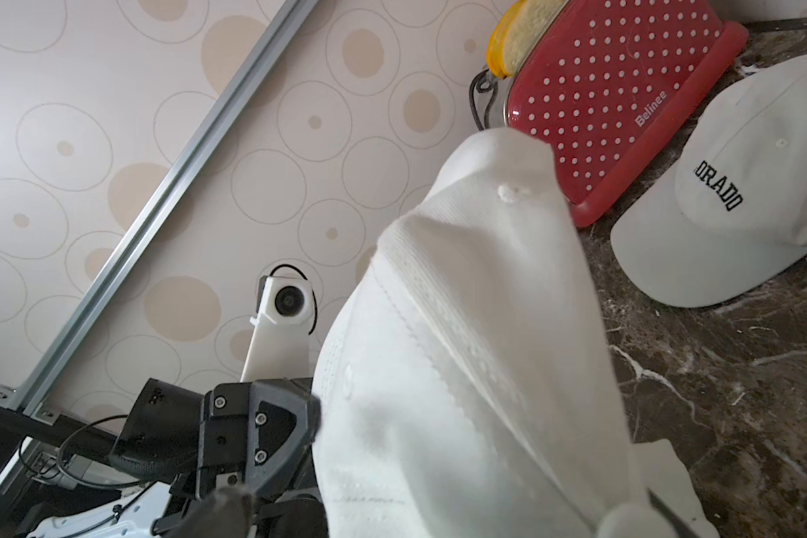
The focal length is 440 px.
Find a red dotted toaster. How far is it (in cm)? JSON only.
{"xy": [628, 59], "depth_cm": 48.7}
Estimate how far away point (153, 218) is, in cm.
59.4
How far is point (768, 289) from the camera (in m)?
0.36
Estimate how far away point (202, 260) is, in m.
0.65
